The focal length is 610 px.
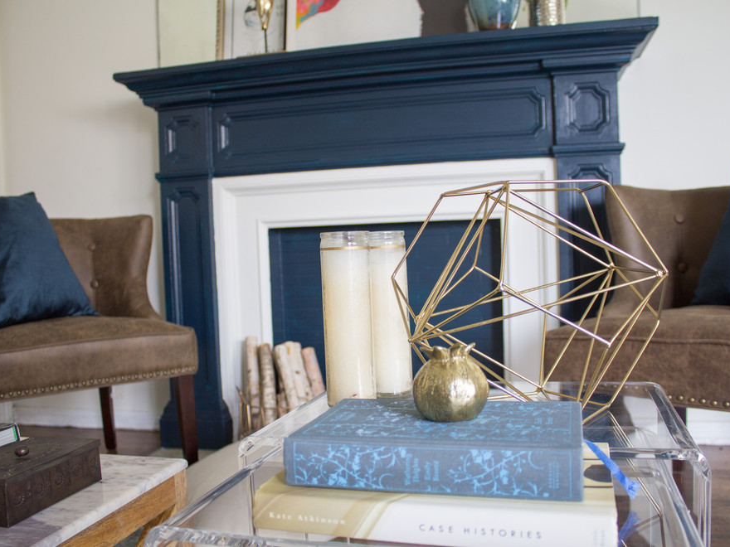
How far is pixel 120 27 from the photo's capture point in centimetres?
271

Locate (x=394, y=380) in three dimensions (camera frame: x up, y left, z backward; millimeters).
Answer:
(-156, -43, -885)

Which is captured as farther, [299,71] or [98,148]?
[98,148]

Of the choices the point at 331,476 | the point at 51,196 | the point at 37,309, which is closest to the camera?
the point at 331,476

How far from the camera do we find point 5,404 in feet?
9.29

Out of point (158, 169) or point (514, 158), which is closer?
point (514, 158)

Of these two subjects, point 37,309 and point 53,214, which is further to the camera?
point 53,214

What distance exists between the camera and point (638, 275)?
6.04 feet

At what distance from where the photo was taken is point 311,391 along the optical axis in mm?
2418

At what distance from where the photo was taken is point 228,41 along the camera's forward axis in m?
2.54

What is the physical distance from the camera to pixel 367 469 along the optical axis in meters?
0.56

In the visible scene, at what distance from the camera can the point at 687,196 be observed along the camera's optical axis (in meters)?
1.94

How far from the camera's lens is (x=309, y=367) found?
8.02 feet

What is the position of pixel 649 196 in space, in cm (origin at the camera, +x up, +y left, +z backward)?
(25, -92, -194)

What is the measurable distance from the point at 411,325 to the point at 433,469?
4.10 ft

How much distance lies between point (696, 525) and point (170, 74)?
2.29 m

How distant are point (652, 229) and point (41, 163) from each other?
2.60 meters

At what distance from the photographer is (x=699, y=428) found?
2.17 meters

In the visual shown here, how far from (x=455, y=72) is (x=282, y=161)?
0.75 metres

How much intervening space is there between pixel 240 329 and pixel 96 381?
2.55ft

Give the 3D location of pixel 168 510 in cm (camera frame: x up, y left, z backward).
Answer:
(-42, 35, -109)

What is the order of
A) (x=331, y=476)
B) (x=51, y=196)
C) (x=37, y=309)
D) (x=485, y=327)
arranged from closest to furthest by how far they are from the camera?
1. (x=331, y=476)
2. (x=37, y=309)
3. (x=485, y=327)
4. (x=51, y=196)

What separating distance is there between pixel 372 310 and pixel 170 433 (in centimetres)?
192
